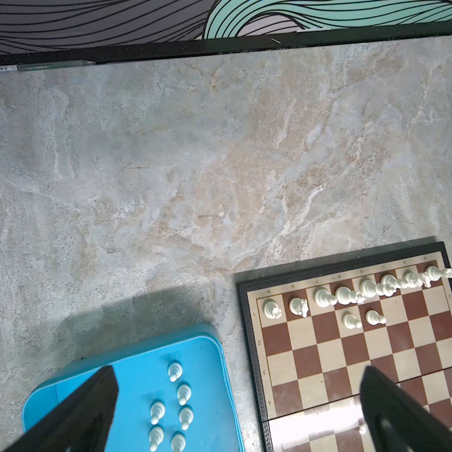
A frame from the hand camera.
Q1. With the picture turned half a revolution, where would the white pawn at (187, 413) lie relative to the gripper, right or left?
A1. right

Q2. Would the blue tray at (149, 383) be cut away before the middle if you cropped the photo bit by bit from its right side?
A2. no

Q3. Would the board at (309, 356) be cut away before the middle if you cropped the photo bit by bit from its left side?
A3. no

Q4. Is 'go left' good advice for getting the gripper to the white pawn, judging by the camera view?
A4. yes

